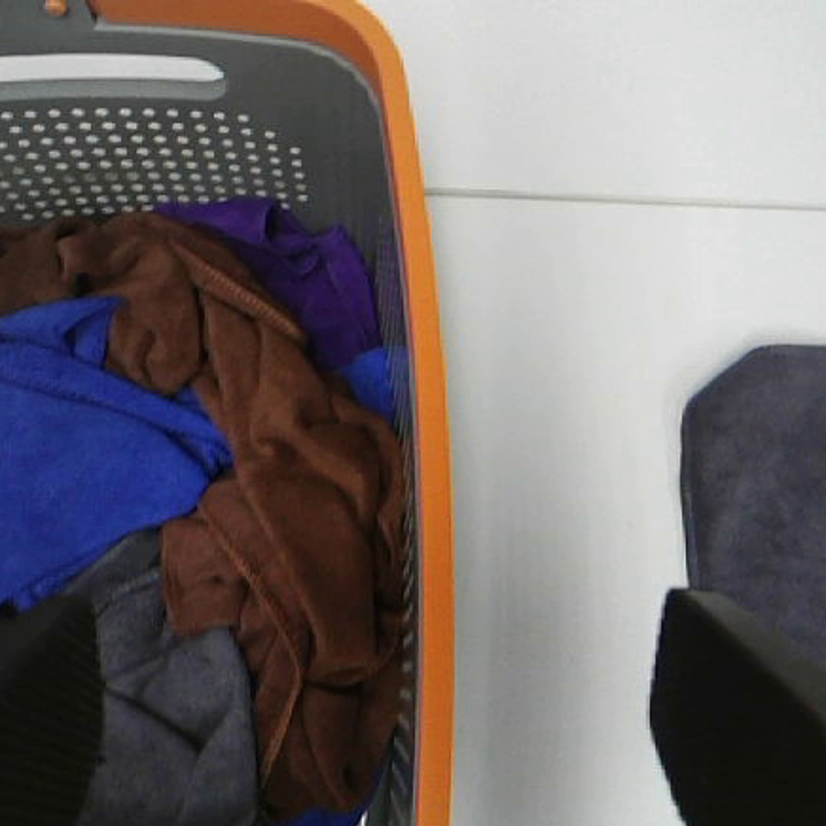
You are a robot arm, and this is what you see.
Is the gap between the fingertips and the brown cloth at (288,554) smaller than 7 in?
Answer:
no
